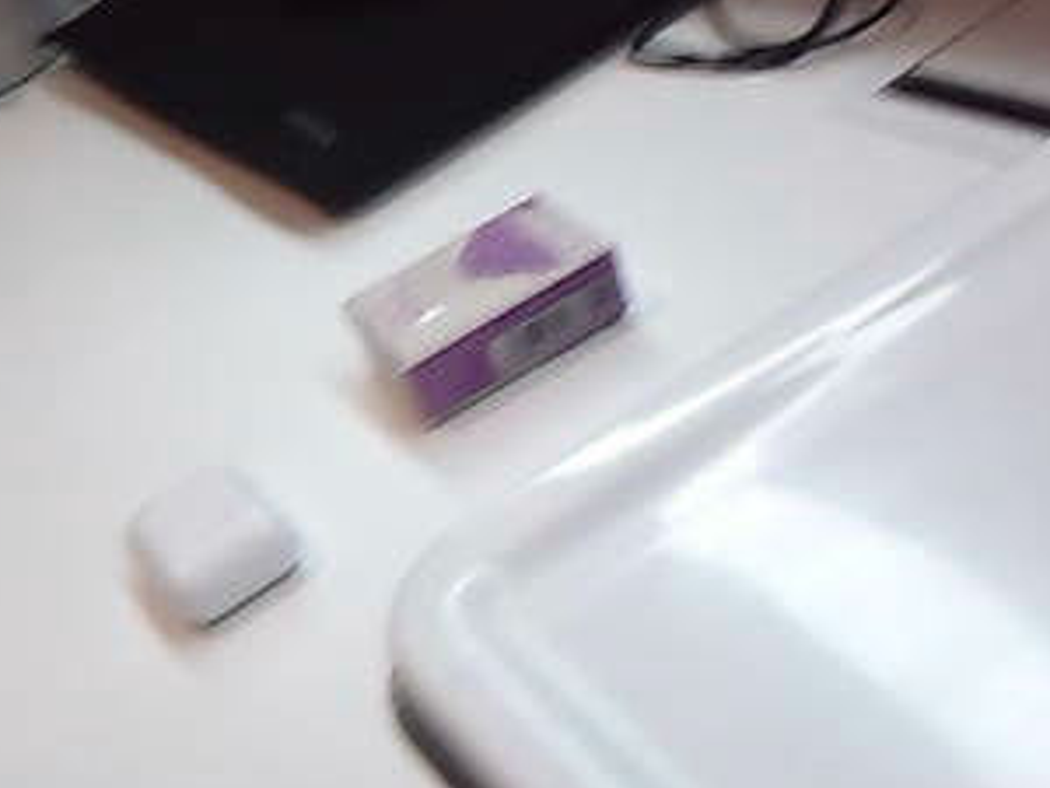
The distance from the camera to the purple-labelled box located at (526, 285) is 47.0 cm.
